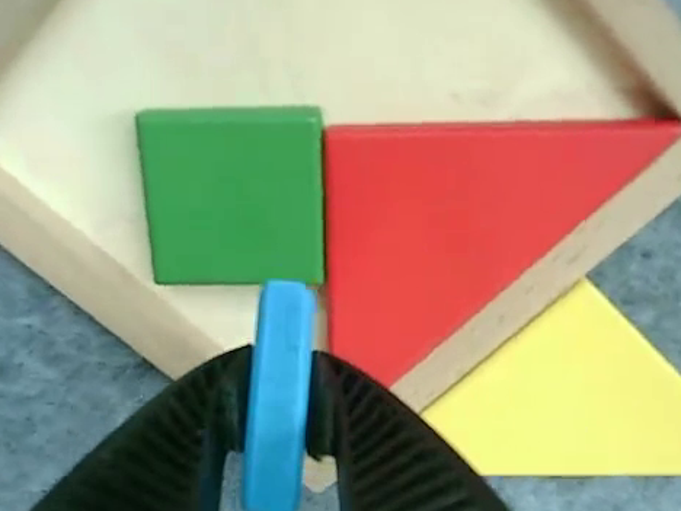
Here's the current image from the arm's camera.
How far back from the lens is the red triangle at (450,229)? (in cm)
approximately 13.1 centimetres
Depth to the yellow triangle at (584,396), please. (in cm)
approximately 14.5 centimetres
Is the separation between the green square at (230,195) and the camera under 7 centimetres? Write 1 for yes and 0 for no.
0
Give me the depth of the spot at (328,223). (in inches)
approximately 5.1 inches
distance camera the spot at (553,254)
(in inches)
approximately 5.3 inches
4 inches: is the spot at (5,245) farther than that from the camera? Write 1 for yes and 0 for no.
1
